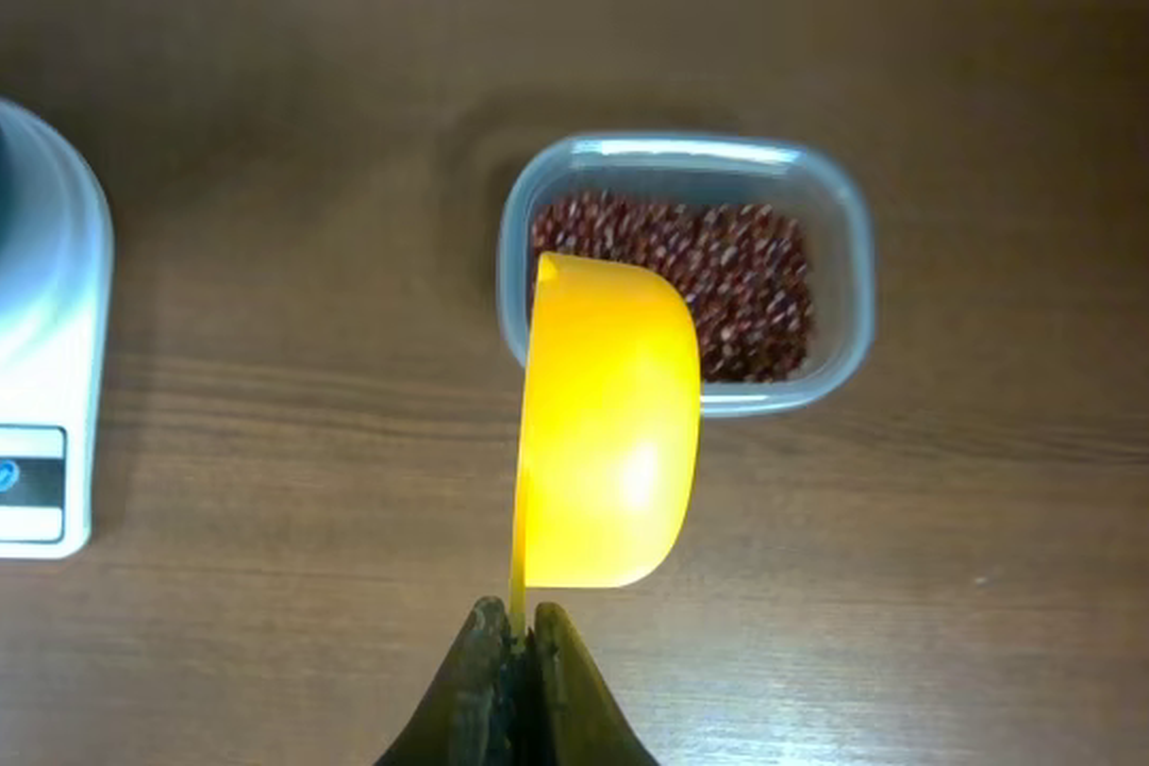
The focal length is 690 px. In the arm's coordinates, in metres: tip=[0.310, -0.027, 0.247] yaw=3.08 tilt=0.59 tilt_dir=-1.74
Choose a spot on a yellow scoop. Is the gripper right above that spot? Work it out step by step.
Yellow scoop: pixel (611, 369)
Spot straight below the gripper: (494, 530)
Gap right in the picture ~ 0.012 m
Gap up in the picture ~ 0.037 m
Picture right, in the arm's axes = (cos(yaw), sin(yaw)) = (cos(3.08), sin(3.08)) = (-0.998, 0.062)
Picture up, in the arm's axes = (-sin(yaw), cos(yaw)) = (-0.062, -0.998)
Move = gap right * picture right + gap up * picture up = 0.012 * (-0.998, 0.062) + 0.037 * (-0.062, -0.998) = (-0.014, -0.036) m
Target = tip + move = (0.310, -0.027) + (-0.014, -0.036) = (0.296, -0.063) m
Length of the move = sqrt((-0.014)**2 + (-0.036)**2) = 0.039 m
Lined up (within 0.02 m)? 0.039 >= 0.02, so no
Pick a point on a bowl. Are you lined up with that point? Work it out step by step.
Bowl: pixel (664, 167)
Spot straight below the gripper: (494, 530)
Gap right in the picture ~ 0.073 m
Gap up in the picture ~ 0.164 m
Picture right, in the arm's axes = (cos(yaw), sin(yaw)) = (cos(3.08), sin(3.08)) = (-0.998, 0.062)
Picture up, in the arm's axes = (-sin(yaw), cos(yaw)) = (-0.062, -0.998)
Move = gap right * picture right + gap up * picture up = 0.073 * (-0.998, 0.062) + 0.164 * (-0.062, -0.998) = (-0.083, -0.159) m
Target = tip + move = (0.310, -0.027) + (-0.083, -0.159) = (0.227, -0.186) m
Length of the move = sqrt((-0.083)**2 + (-0.159)**2) = 0.179 m
Lined up (within 0.02 m)? 0.179 >= 0.02, so no
